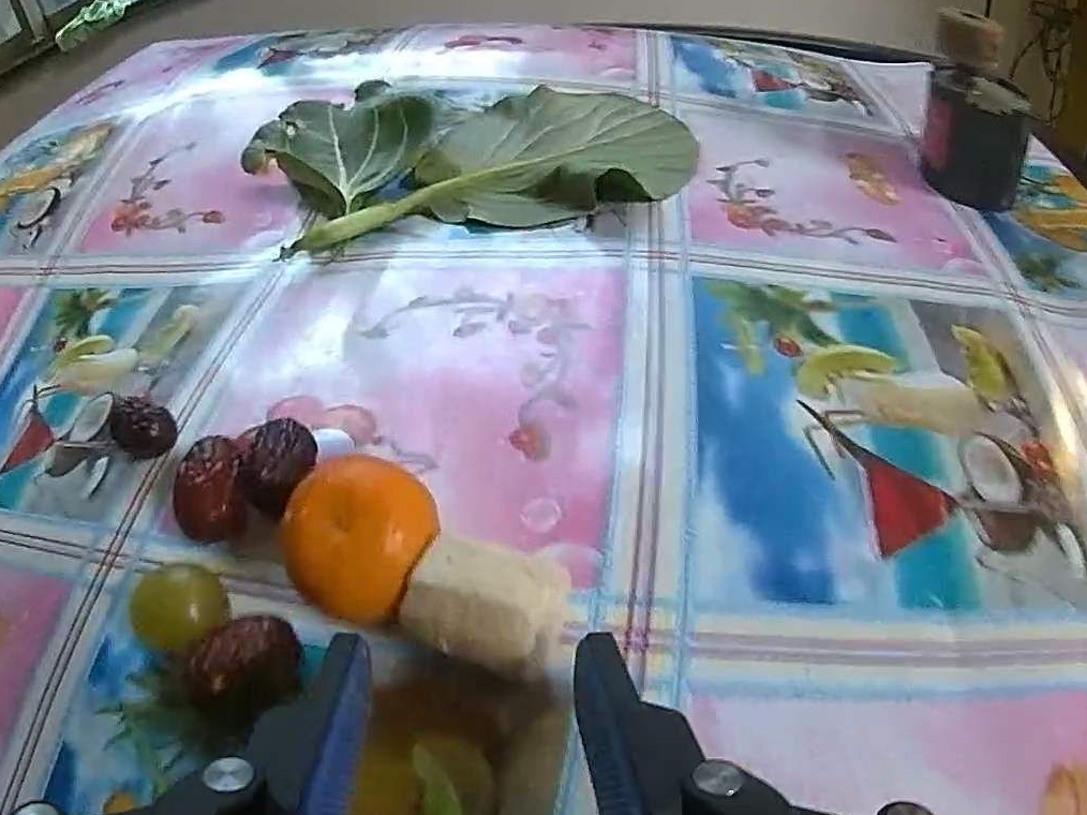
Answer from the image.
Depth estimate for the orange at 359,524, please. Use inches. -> 5.2 inches
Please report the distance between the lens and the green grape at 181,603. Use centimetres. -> 14.1 centimetres
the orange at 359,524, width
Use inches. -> 1.2 inches
